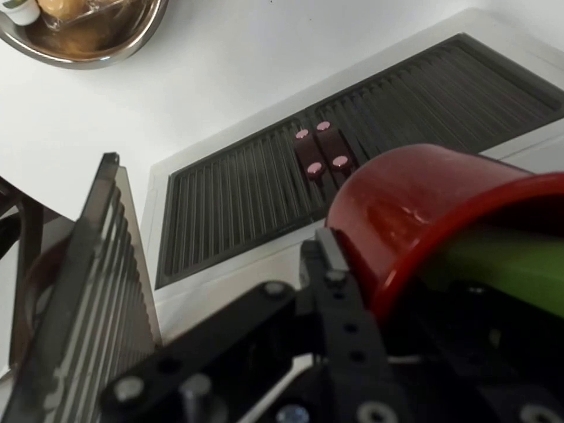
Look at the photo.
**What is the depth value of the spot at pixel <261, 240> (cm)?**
Roughly 40.5 cm

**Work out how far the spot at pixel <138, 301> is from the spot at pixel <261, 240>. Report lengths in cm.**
Roughly 14.5 cm

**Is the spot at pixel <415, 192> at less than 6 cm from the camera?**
No

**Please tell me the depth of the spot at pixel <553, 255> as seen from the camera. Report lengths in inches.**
Roughly 4.5 in

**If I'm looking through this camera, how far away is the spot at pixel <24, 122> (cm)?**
Roughly 54.5 cm

